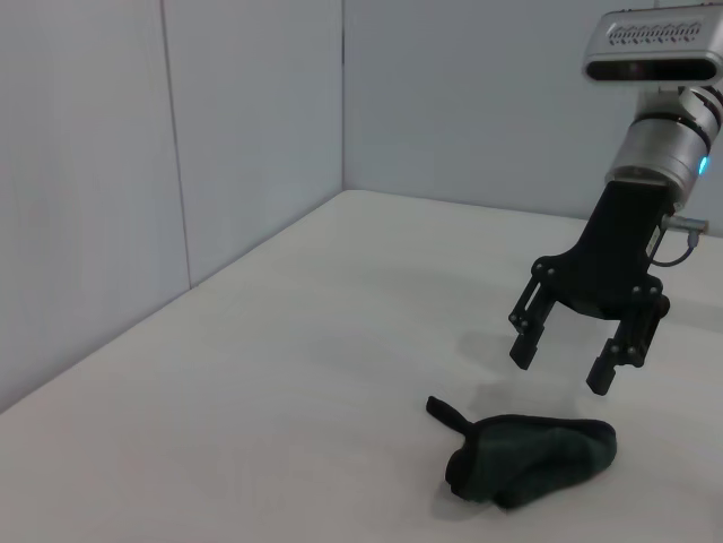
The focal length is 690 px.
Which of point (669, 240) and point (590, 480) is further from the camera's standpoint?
point (669, 240)

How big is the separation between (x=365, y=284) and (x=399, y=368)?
172 mm

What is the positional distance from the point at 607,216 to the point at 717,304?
302 mm

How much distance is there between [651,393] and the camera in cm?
57.4

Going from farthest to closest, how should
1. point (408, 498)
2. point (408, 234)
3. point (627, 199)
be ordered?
point (408, 234), point (627, 199), point (408, 498)

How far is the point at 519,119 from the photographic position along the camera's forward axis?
0.926 metres

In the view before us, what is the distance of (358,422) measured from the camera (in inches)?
20.74

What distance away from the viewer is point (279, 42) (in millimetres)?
815

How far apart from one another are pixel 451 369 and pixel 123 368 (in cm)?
28.1

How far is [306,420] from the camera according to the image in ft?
1.733

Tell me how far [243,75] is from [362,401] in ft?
1.314

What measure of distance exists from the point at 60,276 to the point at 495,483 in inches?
14.89

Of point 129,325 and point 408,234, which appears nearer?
point 129,325

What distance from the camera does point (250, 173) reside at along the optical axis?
805 mm

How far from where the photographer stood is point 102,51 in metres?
0.567

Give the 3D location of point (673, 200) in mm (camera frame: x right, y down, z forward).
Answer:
(231, -53, 502)

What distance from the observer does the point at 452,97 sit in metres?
0.945

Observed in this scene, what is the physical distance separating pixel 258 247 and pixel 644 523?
54.0 centimetres

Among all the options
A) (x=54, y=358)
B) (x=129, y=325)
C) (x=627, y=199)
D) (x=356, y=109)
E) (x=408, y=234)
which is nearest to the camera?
(x=627, y=199)

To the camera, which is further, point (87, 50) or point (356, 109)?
point (356, 109)

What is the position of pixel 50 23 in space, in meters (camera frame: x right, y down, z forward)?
(-0.225, -0.187, 0.516)

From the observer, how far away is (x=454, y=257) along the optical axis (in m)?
0.828

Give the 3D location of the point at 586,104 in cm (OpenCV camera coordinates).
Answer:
(29.7, -21.7, 88.7)
